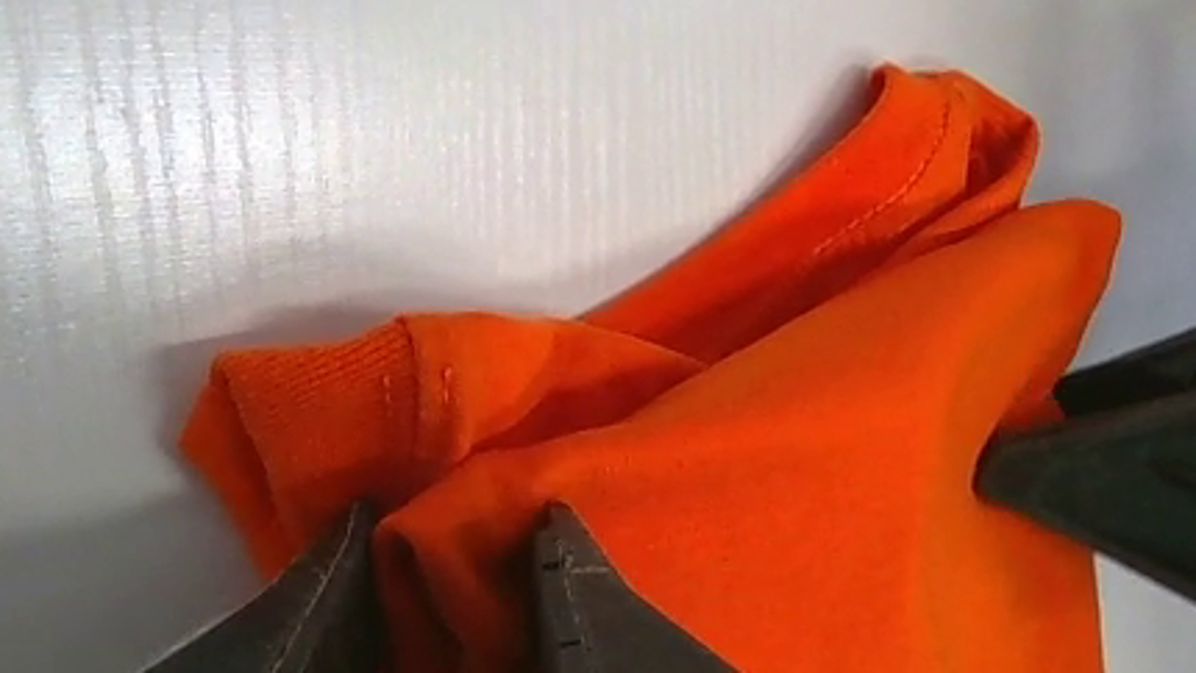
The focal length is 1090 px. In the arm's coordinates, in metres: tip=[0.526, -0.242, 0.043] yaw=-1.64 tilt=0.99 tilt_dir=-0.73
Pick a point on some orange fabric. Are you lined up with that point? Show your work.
Orange fabric: pixel (766, 426)
Spot straight below the gripper: (453, 516)
Error right in the image ≈ 0.059 m
Error up in the image ≈ 0.006 m
Image right, in the arm's axes = (cos(yaw), sin(yaw)) = (cos(-1.64), sin(-1.64)) = (-0.069, -0.998)
Image up, in the arm's axes = (-sin(yaw), cos(yaw)) = (0.998, -0.069)
Move = error right · image right + error up · image up = 0.059 · (-0.069, -0.998) + 0.006 · (0.998, -0.069) = (0.002, -0.059) m
New position = tip + move = (0.526, -0.242) + (0.002, -0.059) = (0.528, -0.301) m
Length of the move = √(0.002² + (-0.059)²) = 0.059 m
Lined up (within 0.02 m)? 0.059 ≥ 0.02, so no
